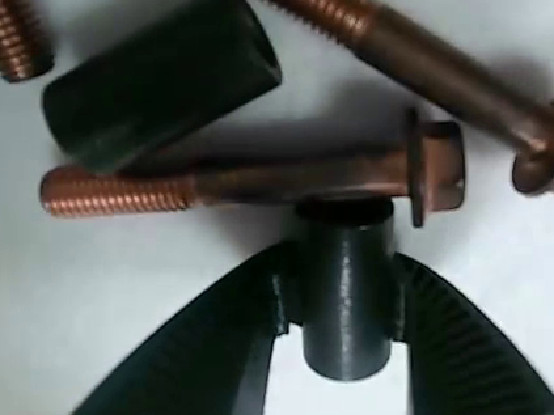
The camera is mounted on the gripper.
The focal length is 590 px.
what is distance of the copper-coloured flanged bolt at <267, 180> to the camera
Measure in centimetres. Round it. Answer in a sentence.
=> The camera sees the copper-coloured flanged bolt at <267, 180> at a depth of 10 centimetres.
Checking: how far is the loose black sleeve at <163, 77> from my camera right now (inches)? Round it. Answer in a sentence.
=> The loose black sleeve at <163, 77> lies at roughly 3 inches from the camera.
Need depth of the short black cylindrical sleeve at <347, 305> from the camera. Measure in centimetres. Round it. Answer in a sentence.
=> Relative to the camera, the short black cylindrical sleeve at <347, 305> sits at a depth of 10 centimetres.
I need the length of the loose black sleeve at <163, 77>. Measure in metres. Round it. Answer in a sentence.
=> At its longest, the loose black sleeve at <163, 77> measures roughly 0.04 metres.
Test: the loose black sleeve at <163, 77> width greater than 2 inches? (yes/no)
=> No
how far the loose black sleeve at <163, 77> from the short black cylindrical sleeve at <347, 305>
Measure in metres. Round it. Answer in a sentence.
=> The real-world distance between the loose black sleeve at <163, 77> and the short black cylindrical sleeve at <347, 305> is approximately 0.05 metres.
